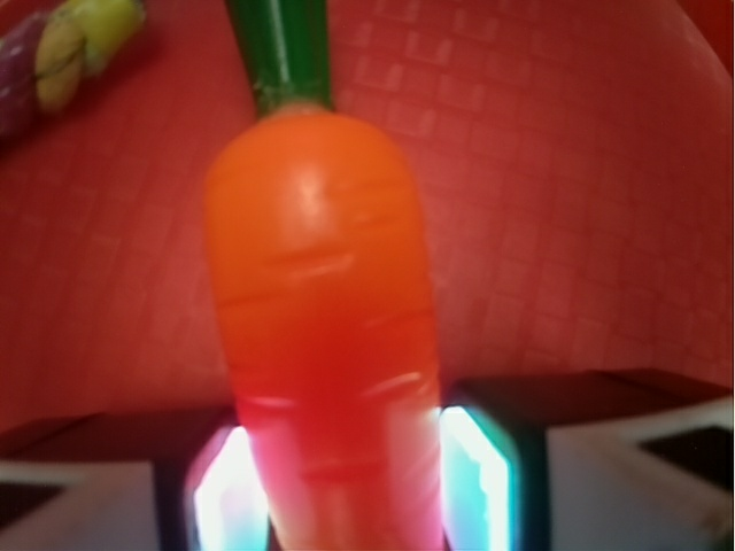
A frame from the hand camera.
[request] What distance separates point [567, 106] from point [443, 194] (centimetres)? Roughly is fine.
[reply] 3 cm
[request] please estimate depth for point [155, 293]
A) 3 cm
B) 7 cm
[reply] B) 7 cm
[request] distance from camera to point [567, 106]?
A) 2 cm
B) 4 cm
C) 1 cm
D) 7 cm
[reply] D) 7 cm
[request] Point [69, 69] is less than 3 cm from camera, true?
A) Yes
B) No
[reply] B) No
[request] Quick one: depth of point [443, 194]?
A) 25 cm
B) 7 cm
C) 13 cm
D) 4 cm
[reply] B) 7 cm
